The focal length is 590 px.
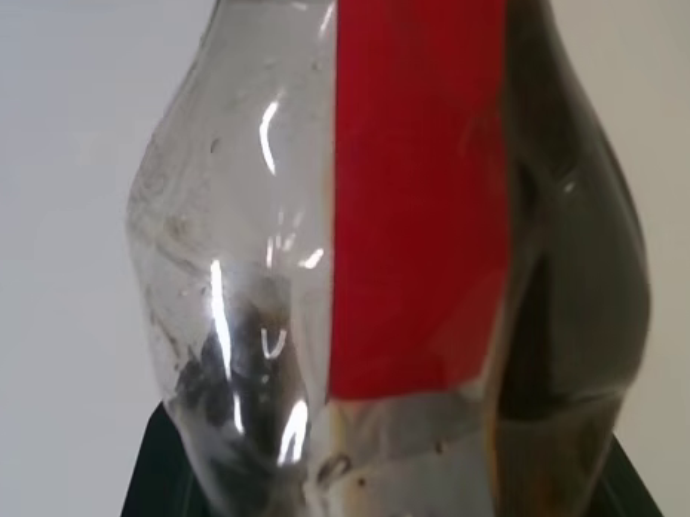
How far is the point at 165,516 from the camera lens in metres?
0.063

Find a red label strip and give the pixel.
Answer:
(423,146)

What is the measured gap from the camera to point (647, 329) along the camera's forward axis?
0.730ft

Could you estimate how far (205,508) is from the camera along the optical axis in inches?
2.52

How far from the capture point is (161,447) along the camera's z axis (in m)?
0.069
